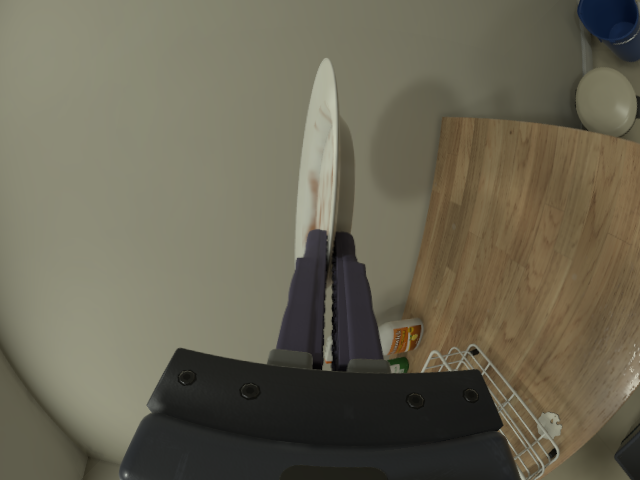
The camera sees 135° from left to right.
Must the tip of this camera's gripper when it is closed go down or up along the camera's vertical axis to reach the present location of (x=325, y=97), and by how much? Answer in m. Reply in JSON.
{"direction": "up", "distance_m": 0.117}

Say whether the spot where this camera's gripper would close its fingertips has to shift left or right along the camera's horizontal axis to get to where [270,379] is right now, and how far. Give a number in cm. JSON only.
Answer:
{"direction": "left", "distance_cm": 1.7}

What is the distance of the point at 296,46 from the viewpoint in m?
0.464

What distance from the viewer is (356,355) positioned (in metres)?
0.076

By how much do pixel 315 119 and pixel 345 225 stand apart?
0.484 ft

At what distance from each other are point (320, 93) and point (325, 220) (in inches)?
4.67

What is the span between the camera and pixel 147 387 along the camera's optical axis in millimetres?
720

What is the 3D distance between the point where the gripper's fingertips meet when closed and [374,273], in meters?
0.575

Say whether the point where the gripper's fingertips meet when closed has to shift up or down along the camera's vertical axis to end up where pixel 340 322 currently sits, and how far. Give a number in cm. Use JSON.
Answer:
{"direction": "down", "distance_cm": 2.7}

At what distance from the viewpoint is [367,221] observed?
654 mm

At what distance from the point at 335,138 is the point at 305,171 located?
200 mm

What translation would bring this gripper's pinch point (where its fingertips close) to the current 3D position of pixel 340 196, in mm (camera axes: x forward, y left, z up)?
(-5, -6, 28)

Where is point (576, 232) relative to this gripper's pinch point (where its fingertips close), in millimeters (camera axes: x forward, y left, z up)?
(108, -373, 13)

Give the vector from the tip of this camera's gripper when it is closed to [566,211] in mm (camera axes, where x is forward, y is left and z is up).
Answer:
(125, -368, 45)

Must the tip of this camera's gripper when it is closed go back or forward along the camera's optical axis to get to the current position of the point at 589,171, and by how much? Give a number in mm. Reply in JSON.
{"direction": "forward", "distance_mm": 76}

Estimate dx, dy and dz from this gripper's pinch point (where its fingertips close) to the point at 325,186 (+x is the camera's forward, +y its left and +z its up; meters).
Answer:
(0.095, 0.001, 0.054)

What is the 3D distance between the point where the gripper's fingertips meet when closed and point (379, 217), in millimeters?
511

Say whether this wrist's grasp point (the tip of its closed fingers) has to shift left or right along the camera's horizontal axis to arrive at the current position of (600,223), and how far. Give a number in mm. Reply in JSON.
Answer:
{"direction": "right", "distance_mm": 383}

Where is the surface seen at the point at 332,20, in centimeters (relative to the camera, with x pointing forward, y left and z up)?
(45.2, -2.7, 47.0)

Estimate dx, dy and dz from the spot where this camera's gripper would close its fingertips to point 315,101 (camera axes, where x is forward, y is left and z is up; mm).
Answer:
(84, 11, 142)
